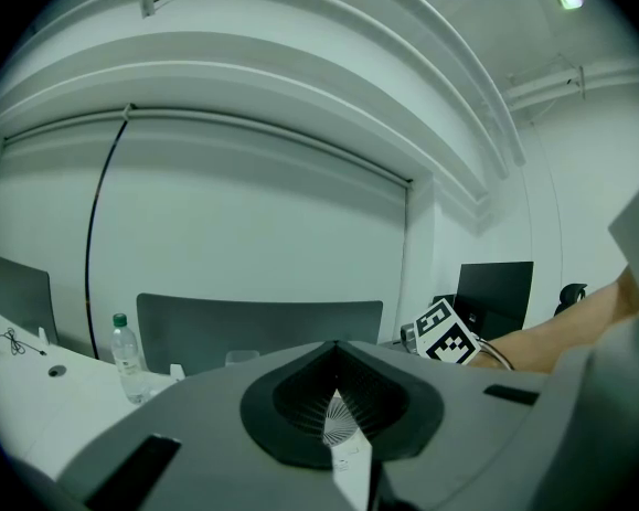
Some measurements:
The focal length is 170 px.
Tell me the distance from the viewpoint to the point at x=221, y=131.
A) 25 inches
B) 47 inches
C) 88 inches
A
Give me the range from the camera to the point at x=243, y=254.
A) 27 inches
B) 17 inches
A
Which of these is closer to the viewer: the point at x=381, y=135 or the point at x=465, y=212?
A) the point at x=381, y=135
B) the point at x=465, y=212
A
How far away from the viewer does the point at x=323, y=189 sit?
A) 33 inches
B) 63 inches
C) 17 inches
A
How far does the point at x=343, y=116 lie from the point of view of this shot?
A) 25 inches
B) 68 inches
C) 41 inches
A
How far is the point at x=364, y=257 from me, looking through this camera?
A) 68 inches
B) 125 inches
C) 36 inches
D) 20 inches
C
